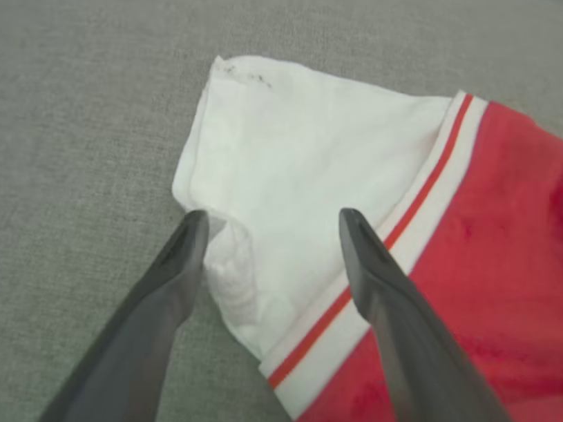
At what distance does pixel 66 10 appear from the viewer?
0.166m

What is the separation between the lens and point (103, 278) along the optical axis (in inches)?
4.70

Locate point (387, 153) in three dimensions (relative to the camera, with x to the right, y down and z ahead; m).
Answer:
(0.049, -0.027, 0.157)

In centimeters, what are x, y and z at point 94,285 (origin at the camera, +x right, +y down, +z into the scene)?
(-6.7, 2.7, 11.8)

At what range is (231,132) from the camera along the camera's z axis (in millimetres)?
148

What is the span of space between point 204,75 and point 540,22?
0.246 m

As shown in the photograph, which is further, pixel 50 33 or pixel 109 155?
pixel 50 33

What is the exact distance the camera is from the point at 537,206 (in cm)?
14.6

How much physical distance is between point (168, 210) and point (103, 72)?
80mm

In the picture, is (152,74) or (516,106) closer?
(152,74)

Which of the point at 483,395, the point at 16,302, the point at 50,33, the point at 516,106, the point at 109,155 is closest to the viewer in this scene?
the point at 483,395

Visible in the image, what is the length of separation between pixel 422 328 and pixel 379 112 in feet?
0.401

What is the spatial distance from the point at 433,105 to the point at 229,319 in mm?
144

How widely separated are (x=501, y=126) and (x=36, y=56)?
0.225 metres

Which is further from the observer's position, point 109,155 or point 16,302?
point 109,155

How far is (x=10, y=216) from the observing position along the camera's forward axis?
12.1 cm

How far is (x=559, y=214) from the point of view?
145 millimetres

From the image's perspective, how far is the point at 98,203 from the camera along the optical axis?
0.422 feet

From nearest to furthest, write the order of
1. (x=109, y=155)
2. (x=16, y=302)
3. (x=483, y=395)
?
(x=483, y=395)
(x=16, y=302)
(x=109, y=155)

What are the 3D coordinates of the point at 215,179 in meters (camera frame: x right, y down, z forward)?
(-0.027, -0.013, 0.137)

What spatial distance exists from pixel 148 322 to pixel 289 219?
7.7 centimetres

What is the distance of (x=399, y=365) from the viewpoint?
67mm

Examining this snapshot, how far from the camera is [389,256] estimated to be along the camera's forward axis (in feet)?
0.284
